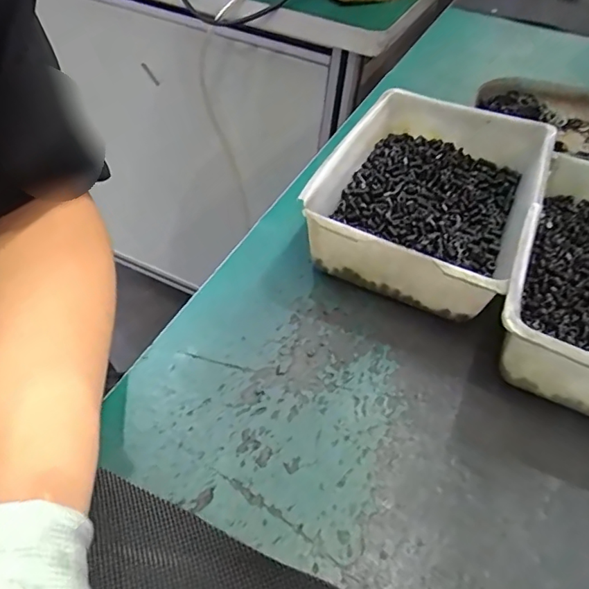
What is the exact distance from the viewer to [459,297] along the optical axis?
0.300m

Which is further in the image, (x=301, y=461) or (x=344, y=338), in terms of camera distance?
(x=344, y=338)

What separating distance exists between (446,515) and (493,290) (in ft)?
0.383

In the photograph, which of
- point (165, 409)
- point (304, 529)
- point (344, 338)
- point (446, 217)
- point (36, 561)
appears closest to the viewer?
point (36, 561)

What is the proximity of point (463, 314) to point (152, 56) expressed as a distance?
0.714m

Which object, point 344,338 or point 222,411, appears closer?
point 222,411

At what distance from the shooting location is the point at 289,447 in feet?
0.867

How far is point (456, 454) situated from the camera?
0.270 metres

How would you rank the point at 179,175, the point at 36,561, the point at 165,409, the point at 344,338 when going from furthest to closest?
1. the point at 179,175
2. the point at 344,338
3. the point at 165,409
4. the point at 36,561

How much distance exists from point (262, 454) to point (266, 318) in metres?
0.092

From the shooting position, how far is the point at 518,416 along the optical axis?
28.5 cm

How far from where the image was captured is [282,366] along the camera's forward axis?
11.79 inches

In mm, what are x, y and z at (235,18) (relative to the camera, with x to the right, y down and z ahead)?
(-79, -372, 704)

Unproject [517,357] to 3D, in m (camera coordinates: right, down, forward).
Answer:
(0.114, 0.032, 0.267)

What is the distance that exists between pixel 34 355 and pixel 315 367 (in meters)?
0.147

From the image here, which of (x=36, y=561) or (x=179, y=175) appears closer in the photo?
(x=36, y=561)

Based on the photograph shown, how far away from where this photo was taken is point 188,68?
0.785m

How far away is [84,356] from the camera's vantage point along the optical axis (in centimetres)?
23.5

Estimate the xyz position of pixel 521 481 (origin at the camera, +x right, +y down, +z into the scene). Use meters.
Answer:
(0.113, 0.093, 0.259)

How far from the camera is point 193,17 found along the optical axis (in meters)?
0.693

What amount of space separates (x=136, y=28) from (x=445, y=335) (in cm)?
73.6

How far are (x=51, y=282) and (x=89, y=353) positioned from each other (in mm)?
42

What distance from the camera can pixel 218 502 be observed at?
0.802 ft
